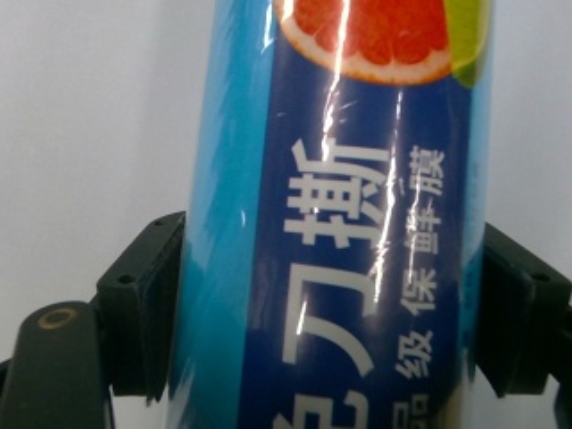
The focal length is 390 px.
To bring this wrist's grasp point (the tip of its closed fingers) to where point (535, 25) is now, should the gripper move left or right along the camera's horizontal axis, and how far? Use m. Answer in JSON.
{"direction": "right", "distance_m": 0.066}

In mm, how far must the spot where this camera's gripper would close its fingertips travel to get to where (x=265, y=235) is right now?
66

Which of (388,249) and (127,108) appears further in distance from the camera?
(127,108)

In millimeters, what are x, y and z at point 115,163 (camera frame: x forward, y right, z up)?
(116, -52, 15)

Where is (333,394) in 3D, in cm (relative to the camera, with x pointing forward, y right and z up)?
(4.5, 0.5, -2.1)

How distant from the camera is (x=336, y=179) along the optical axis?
0.05 m

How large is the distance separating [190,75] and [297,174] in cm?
8.4

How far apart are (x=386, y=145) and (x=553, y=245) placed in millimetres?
90

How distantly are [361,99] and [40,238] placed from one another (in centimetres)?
11.0

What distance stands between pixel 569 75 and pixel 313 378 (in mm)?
117

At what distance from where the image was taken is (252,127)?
0.165 feet

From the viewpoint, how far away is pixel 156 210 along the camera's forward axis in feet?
0.38

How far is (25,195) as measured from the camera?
0.381ft

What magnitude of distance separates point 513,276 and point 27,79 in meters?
0.14

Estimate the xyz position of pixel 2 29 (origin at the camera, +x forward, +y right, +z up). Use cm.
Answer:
(12.0, -9.0, 5.9)

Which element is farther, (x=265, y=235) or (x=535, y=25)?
(x=535, y=25)

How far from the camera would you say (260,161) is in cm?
4.9

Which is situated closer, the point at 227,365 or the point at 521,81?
the point at 227,365

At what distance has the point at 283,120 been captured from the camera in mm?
48

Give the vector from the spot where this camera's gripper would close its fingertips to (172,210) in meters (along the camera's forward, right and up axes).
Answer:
(0.000, -0.040, 0.009)

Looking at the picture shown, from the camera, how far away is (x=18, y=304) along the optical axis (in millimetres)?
114

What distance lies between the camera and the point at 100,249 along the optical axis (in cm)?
11.4

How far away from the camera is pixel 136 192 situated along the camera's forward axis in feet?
0.38
